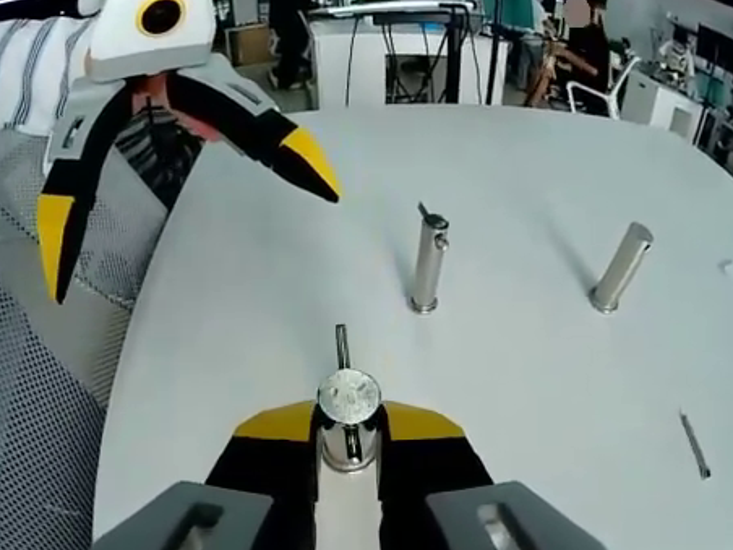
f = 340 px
point column 407, row 360 camera distance (inches) = 7.1
point column 150, row 77 distance from lens (inches) = 6.5
point column 182, row 210 or point column 592, row 169 in front = point column 182, row 210
